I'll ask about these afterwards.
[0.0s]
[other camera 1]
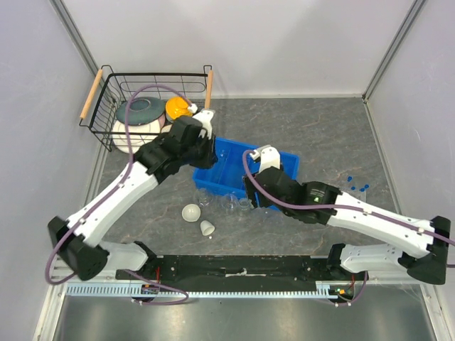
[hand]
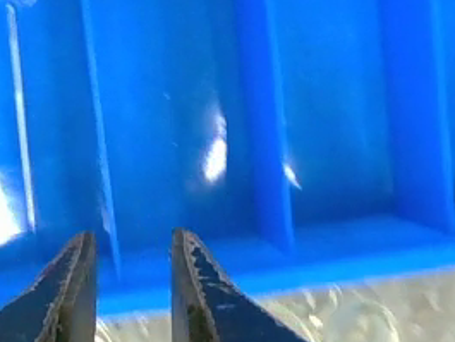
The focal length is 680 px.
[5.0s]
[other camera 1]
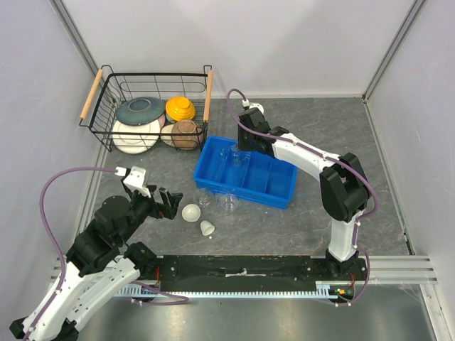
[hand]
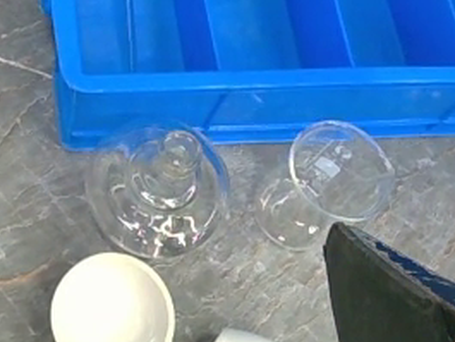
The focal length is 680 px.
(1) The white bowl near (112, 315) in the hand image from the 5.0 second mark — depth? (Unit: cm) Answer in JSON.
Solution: {"value_cm": 35.2}
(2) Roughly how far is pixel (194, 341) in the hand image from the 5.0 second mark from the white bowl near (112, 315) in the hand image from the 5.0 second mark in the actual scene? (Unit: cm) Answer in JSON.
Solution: {"value_cm": 5.3}
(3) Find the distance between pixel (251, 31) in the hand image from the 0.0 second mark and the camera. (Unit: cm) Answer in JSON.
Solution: {"value_cm": 34.0}
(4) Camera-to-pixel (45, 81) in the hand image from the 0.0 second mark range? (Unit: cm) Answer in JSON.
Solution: {"value_cm": 34.5}
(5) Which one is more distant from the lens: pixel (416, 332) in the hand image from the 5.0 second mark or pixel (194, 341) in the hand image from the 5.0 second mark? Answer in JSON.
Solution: {"value": "pixel (194, 341) in the hand image from the 5.0 second mark"}
